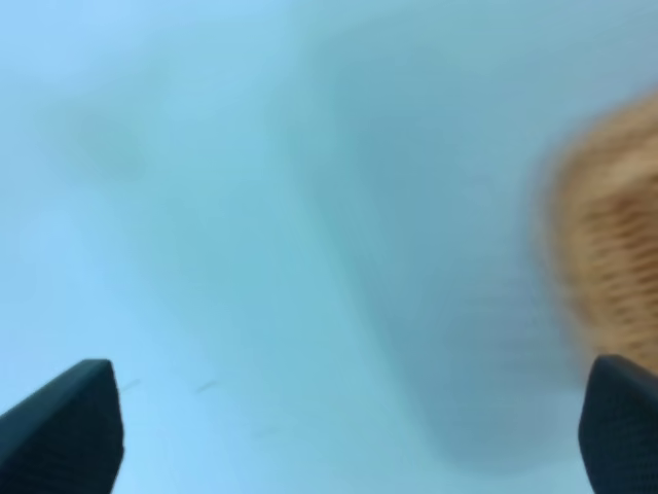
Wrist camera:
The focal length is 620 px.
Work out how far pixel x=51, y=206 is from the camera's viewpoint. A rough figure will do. ~307 mm.
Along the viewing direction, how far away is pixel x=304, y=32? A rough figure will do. ~300 mm.
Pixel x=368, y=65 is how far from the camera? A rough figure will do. ~300 mm.
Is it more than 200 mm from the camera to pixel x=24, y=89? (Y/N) Y.
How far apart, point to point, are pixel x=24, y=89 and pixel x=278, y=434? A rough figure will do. ~208 mm.
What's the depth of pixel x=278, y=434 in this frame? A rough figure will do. ~307 mm.
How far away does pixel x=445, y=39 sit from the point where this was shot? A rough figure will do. ~297 mm.
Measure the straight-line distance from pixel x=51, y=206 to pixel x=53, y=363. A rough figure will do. ~78 mm.
